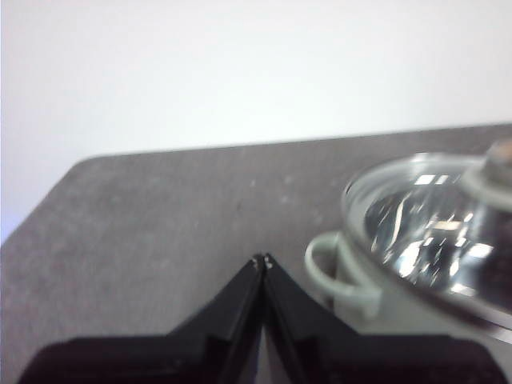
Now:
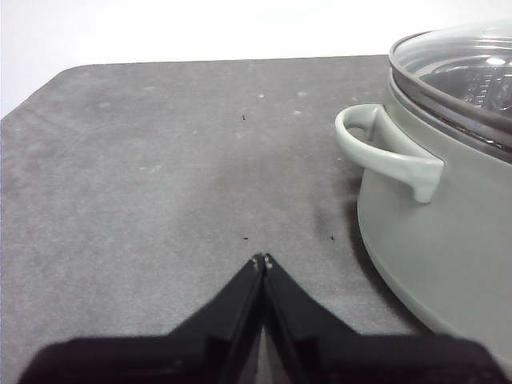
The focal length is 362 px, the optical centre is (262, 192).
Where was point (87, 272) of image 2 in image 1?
hidden
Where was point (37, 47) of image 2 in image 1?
[54, 143]
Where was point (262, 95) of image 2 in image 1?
[253, 183]
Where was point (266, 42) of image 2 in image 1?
[255, 130]
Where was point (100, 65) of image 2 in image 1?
[110, 155]
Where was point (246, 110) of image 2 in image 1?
[241, 199]
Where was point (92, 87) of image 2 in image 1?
[104, 180]
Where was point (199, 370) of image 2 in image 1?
on the gripper
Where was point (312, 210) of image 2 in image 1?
hidden
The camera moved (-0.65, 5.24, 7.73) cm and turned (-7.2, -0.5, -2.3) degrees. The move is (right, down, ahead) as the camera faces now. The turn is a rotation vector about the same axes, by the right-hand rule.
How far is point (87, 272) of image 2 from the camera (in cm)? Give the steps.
Same point in image 1: hidden, so can't triangulate
Depth ≈ 27.3 cm
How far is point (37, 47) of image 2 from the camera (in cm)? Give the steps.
Same point in image 1: (54, 143)
Lens distortion: small
Corrected for the turn = (54, 143) rotated by (7.2, 0.5, 2.3) degrees = (56, 87)
Parallax in y = 87 - 47 = 40 px
Pixels from centre = 87 - 192 = -105 px
Depth = (focal length · move down - pixels from centre · move ahead) / parallax = (362 · 5.24 - (-105) · 7.73) / 40 = (1896.88 - (-811.65)) / 40 = 2708.53 / 40 = 67.7 cm
